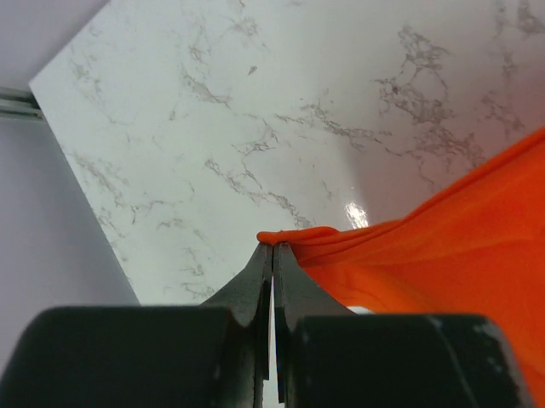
What's the camera's distance to point (312, 284)? In inches, please.
3.7 inches
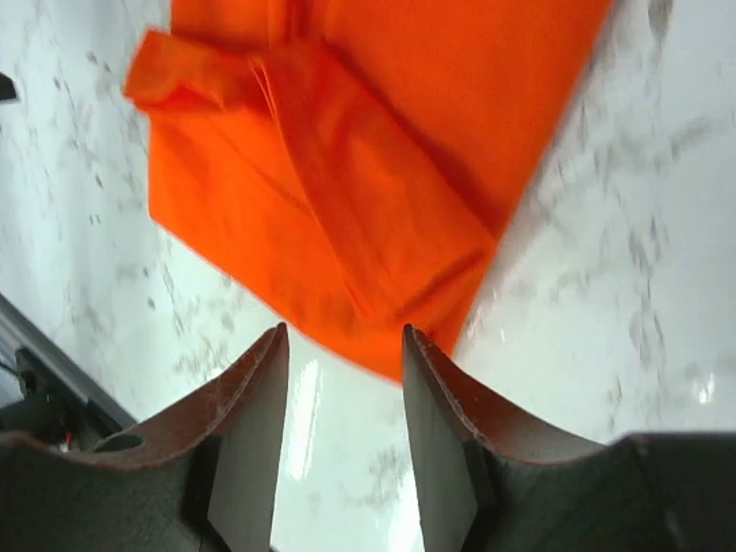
What's the camera's distance to point (572, 96)? In inches, please.
7.4 inches
